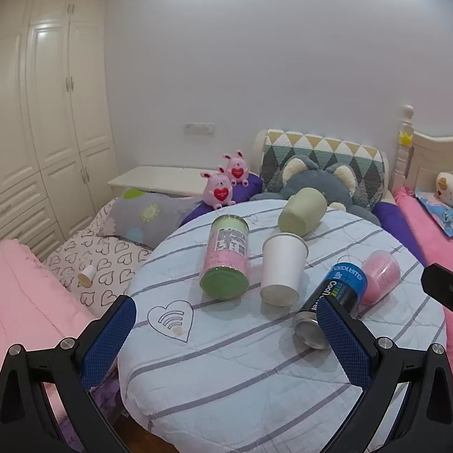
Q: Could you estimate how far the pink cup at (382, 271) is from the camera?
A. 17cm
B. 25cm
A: B. 25cm
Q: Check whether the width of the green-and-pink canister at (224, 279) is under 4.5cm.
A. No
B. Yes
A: A. No
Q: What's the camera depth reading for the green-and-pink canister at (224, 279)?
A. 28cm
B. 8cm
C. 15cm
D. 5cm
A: A. 28cm
